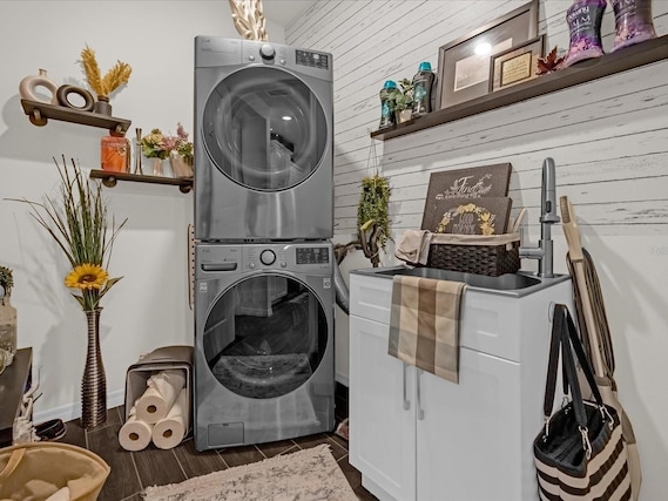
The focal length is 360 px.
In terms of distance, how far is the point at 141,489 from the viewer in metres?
1.45

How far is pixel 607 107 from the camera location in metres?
1.29

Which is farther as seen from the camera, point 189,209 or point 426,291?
point 189,209

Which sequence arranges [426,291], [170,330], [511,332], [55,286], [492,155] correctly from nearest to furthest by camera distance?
[511,332] → [426,291] → [492,155] → [55,286] → [170,330]

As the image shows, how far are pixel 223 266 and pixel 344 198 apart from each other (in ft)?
3.60

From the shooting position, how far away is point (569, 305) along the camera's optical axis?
48.8 inches

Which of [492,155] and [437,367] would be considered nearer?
[437,367]

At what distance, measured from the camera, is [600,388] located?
1.19 meters

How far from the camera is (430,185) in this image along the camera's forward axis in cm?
182

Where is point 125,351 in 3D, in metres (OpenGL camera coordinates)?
(-1.35, -0.65, -2.24)

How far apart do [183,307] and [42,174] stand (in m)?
1.16

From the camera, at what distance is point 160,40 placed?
7.66 ft

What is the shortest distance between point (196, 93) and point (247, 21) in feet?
2.38

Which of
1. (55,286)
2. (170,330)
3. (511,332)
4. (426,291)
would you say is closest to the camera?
(511,332)

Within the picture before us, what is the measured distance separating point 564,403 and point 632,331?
0.35 meters

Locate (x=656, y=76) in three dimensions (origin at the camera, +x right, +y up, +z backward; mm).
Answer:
(1033, 558, -1189)

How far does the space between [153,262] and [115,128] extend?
33.9 inches

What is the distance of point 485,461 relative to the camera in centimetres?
105

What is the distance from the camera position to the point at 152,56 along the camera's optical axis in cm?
230

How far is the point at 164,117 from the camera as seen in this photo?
7.75 feet

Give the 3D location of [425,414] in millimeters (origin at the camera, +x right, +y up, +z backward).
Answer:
(306, -553, -1211)

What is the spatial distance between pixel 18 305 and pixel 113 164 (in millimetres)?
931

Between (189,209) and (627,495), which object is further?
(189,209)
